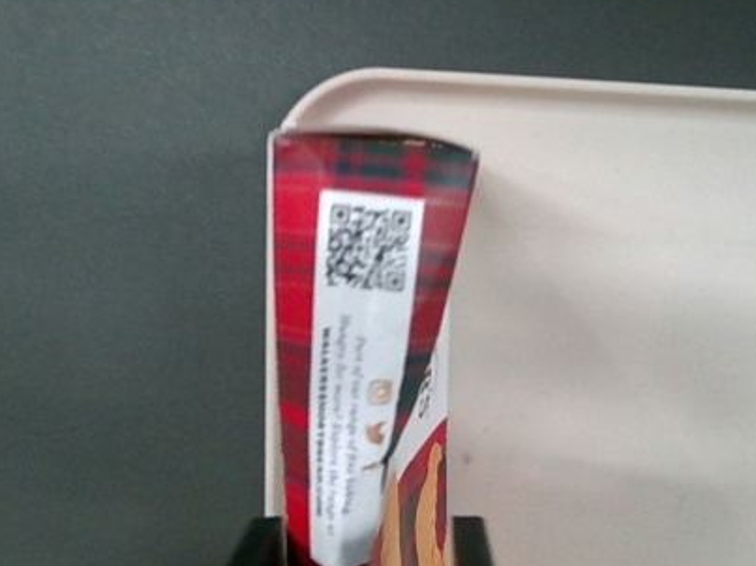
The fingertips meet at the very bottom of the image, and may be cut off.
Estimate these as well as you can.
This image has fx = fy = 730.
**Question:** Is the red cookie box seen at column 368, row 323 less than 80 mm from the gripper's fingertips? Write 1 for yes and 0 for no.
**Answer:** 1

